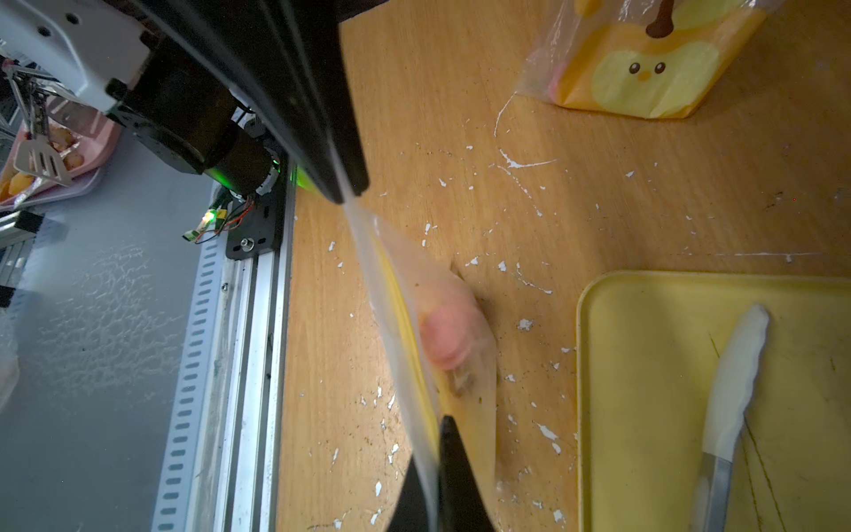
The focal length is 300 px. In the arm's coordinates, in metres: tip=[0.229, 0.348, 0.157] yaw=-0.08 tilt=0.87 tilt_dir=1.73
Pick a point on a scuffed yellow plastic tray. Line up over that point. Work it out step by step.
Scuffed yellow plastic tray: at (654, 320)
Going straight down, the gripper lands at: (482, 408)
Error right in the picture ≈ 0.124 m
Error up in the picture ≈ 0.057 m
Picture right, in the arm's axes = (cos(yaw), sin(yaw)) = (cos(-0.08), sin(-0.08)) = (0.997, -0.080)
Picture up, in the arm's axes = (-sin(yaw), cos(yaw)) = (0.080, 0.997)
Move = error right × picture right + error up × picture up = 0.124 × (0.997, -0.080) + 0.057 × (0.080, 0.997) = (0.128, 0.047) m
Target = tip + move = (0.229, 0.348) + (0.128, 0.047) = (0.357, 0.395) m
Distance to move = √(0.128² + 0.047²) = 0.136 m
Lined up already (within 0.02 m)? 0.136 ≥ 0.02, so no
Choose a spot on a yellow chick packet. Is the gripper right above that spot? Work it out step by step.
Yellow chick packet: at (636, 58)
Going straight down, the gripper lands at: (482, 408)
Error right in the picture ≈ 0.142 m
Error up in the picture ≈ 0.249 m
Picture right, in the arm's axes = (cos(yaw), sin(yaw)) = (cos(-0.08), sin(-0.08)) = (0.997, -0.080)
Picture up, in the arm's axes = (-sin(yaw), cos(yaw)) = (0.080, 0.997)
Move = error right × picture right + error up × picture up = 0.142 × (0.997, -0.080) + 0.249 × (0.080, 0.997) = (0.161, 0.237) m
Target = tip + move = (0.229, 0.348) + (0.161, 0.237) = (0.390, 0.585) m
Distance to move = √(0.161² + 0.237²) = 0.287 m
Lined up (within 0.02 m)? 0.287 ≥ 0.02, so no
